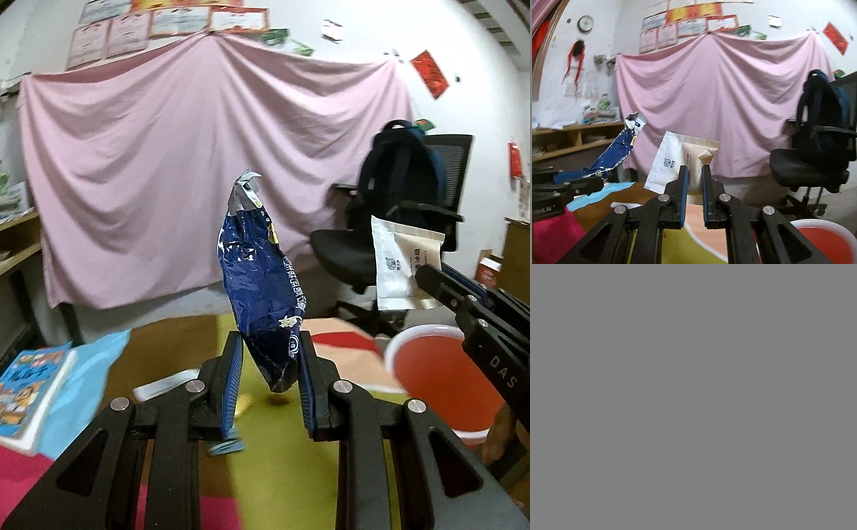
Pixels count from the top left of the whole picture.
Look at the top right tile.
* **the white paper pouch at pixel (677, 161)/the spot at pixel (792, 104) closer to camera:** The white paper pouch at pixel (677, 161)
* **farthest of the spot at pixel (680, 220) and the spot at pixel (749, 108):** The spot at pixel (749, 108)
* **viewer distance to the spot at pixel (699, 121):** 1.030 m
